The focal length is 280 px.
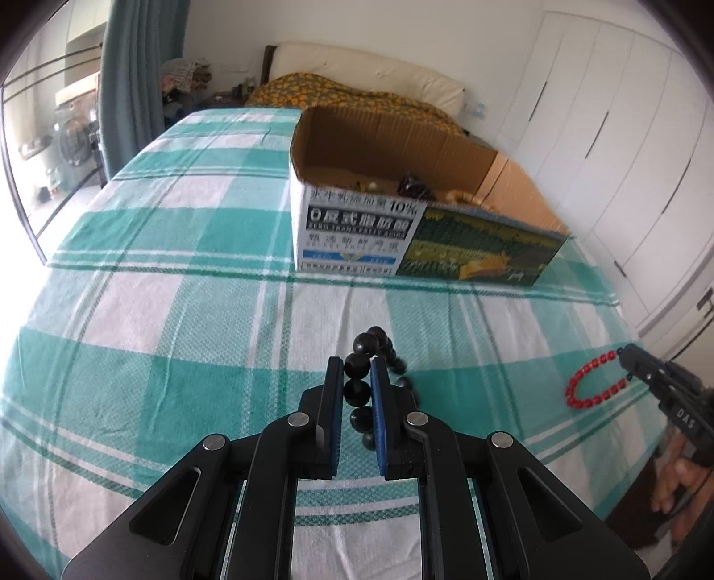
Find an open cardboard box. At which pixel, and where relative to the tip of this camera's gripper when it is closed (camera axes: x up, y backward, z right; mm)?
(429, 232), offset (84, -75, 58)

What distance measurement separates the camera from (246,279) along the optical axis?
209 millimetres

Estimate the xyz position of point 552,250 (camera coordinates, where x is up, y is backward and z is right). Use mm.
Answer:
(48, -235, 210)

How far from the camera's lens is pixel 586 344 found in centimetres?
25.1

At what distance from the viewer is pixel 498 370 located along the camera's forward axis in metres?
0.203

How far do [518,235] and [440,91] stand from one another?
245.7 centimetres

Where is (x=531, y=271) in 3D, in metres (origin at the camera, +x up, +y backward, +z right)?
(0.026, -0.261, 0.197)

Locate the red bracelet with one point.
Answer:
[594, 385]

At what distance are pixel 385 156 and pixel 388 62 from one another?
2.146 meters

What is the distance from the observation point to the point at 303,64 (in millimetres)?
1567

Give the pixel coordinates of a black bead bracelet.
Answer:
(358, 389)

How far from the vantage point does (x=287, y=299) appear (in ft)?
0.674

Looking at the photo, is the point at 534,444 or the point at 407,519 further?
the point at 534,444

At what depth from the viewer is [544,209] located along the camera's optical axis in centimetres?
27.2

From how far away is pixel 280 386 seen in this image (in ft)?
0.529

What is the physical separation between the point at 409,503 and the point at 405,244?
0.186 metres

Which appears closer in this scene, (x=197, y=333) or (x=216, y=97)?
(x=197, y=333)

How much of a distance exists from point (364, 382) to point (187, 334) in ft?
0.423

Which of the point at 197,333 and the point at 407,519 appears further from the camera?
the point at 197,333

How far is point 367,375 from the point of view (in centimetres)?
12.9
